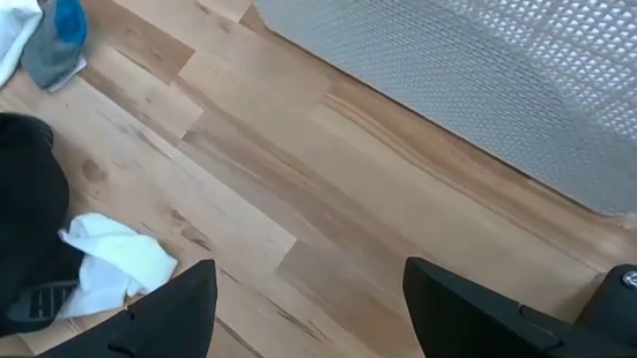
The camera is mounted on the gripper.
(1) Find: distance between gripper tips and the white cloth at 128,266.
Solution: 24.0 cm
